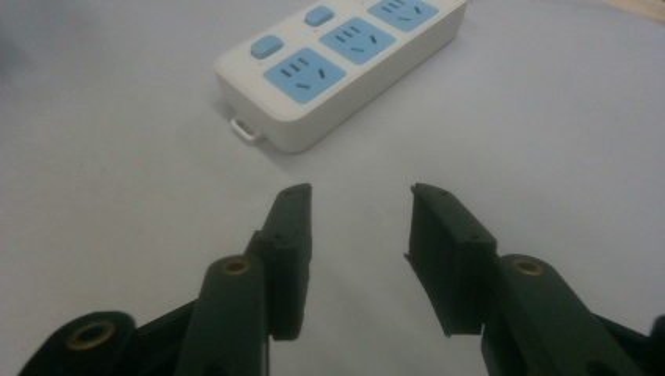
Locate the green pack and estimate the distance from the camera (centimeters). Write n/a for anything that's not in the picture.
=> n/a
